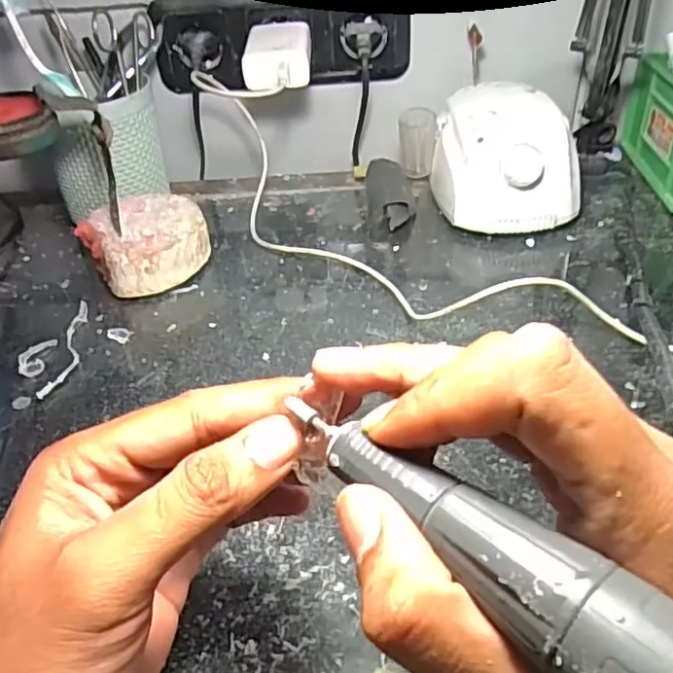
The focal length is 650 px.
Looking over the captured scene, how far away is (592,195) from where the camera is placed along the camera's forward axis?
0.557 meters

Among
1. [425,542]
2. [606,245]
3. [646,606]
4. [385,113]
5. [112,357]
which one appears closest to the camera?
[646,606]

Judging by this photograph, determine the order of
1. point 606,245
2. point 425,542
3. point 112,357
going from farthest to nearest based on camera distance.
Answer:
point 606,245 → point 112,357 → point 425,542

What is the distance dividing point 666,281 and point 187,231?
343 millimetres

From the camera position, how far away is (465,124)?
508 millimetres

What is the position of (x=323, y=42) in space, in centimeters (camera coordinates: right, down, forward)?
(-1.1, -25.4, 56.0)

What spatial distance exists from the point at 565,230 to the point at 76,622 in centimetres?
46.1

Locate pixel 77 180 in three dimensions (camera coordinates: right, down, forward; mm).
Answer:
(-206, -124, 515)

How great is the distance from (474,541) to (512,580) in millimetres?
11

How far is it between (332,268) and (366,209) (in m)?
0.090

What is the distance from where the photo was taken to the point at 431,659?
0.431 feet

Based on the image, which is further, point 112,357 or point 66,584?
point 112,357

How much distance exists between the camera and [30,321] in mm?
459

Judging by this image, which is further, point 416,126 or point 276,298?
point 416,126

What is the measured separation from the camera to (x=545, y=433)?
13.2cm

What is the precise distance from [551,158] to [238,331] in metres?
0.271

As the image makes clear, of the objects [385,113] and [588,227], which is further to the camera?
[385,113]

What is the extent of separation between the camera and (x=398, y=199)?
0.534 m

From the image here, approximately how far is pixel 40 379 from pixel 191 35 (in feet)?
1.079

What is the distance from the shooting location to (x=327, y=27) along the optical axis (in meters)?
0.555

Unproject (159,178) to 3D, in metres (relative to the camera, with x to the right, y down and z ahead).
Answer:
(-0.152, -0.136, 0.557)

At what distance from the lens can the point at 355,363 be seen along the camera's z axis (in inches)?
7.36

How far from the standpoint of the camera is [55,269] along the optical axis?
516 millimetres
